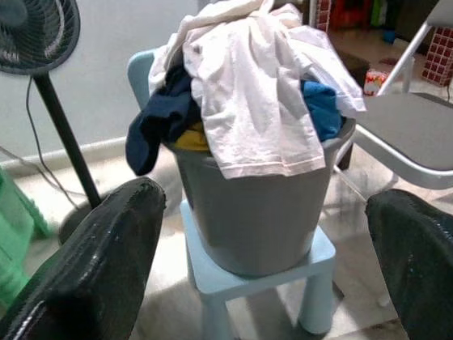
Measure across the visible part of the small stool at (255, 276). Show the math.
True size: about 28.3 cm
Edge pixels: (193, 285), (332, 267)
Size in the image = sqrt((332 - 193)^2 + (285 - 267)^2) = 140 px
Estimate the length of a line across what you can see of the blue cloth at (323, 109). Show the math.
True size: about 7.6 cm
Edge pixels: (316, 81), (330, 137)
Size in the image = sqrt((330 - 316)^2 + (137 - 81)^2) = 58 px
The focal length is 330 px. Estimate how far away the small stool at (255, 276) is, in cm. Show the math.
Depth = focal length * true size / size in the image = 330 * 28.3 / 140 = 66.7 cm
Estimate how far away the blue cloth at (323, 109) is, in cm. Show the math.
Depth = focal length * true size / size in the image = 330 * 7.6 / 58 = 43.2 cm
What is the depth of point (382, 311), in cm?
91.6
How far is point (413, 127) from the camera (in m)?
0.852
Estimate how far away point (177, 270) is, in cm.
107.5
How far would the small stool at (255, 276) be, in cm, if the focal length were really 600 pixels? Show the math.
Depth = focal length * true size / size in the image = 600 * 28.3 / 140 = 121.3 cm
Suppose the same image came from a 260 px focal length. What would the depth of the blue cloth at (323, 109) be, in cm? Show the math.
Depth = focal length * true size / size in the image = 260 * 7.6 / 58 = 34.1 cm
